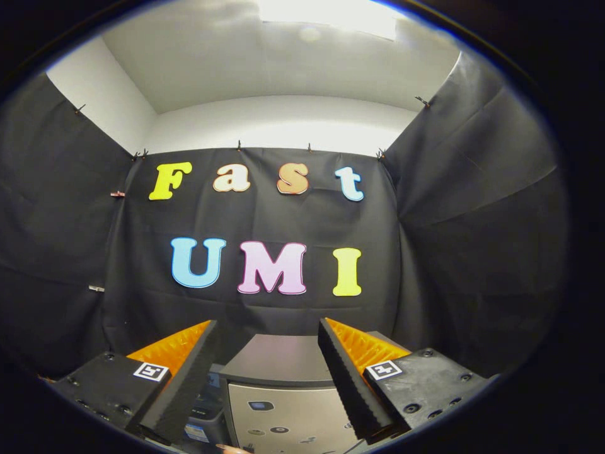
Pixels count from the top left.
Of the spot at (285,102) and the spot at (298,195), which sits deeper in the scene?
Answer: spot at (285,102)
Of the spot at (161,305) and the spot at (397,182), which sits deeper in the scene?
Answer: spot at (397,182)
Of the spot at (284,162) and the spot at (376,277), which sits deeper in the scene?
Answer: spot at (284,162)
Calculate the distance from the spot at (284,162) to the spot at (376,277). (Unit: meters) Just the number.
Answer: 1.02
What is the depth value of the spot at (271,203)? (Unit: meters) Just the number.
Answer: 1.20
